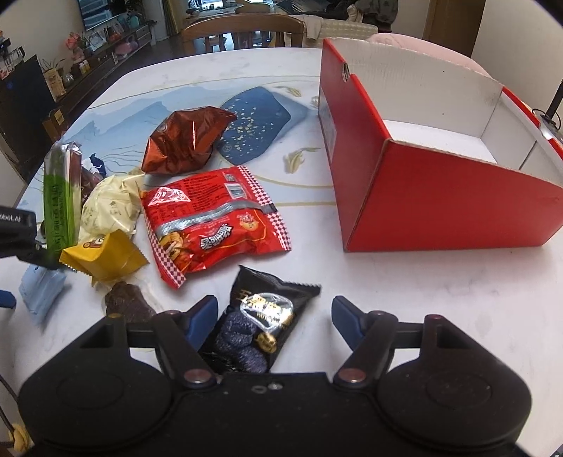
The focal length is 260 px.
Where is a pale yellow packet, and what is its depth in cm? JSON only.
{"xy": [112, 207], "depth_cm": 18.1}
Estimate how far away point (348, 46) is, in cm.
22.5
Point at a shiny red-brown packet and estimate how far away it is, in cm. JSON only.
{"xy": [180, 145], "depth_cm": 22.3}
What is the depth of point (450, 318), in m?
0.164
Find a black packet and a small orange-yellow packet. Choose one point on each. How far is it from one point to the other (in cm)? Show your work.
Black packet: pixel (247, 338), depth ≈ 14.2 cm
Small orange-yellow packet: pixel (110, 257), depth ≈ 15.5 cm
Gap across the image ≈ 10.7 cm
Depth gap = 15.5 - 14.2 = 1.3 cm
Total distance = √(gap across the image² + depth gap²) = √(10.7² + 1.3²) = 10.8 cm
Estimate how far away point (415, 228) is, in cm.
16.5
